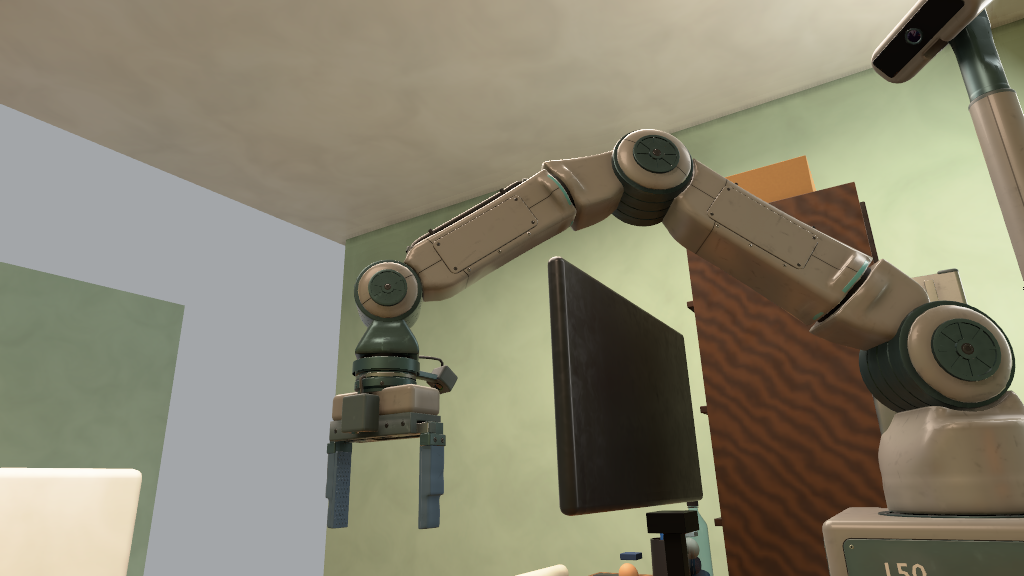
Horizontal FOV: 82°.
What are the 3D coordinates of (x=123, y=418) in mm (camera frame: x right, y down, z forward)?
(-3728, 1252, 5706)

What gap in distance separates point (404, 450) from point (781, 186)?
10.375 feet

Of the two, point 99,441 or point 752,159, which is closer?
point 752,159

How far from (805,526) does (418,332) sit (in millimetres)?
3238

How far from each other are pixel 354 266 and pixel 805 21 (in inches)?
133.83

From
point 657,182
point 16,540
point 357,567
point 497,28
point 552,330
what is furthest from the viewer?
point 357,567

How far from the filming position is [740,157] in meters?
3.209

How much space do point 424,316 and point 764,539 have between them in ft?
10.465

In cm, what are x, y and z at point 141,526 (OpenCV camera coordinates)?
(-352.6, 227.0, 565.9)

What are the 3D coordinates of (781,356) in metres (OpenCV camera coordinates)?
(0.554, 0.141, 1.222)

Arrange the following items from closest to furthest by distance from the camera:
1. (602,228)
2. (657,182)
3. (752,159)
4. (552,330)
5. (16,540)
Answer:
1. (657,182)
2. (552,330)
3. (16,540)
4. (752,159)
5. (602,228)

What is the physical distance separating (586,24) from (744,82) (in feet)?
3.156

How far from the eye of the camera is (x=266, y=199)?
4.110 m

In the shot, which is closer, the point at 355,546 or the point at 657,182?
the point at 657,182

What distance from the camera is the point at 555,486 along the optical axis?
3.291 meters

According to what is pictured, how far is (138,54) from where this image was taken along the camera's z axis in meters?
2.733

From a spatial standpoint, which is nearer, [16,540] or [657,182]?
[657,182]

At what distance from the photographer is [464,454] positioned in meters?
3.665

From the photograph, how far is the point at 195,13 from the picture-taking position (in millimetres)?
2510

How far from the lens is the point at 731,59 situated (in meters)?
2.876

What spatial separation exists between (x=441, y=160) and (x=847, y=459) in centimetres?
299.7

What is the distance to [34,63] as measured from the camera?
109.06 inches

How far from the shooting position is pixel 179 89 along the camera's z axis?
117.14 inches
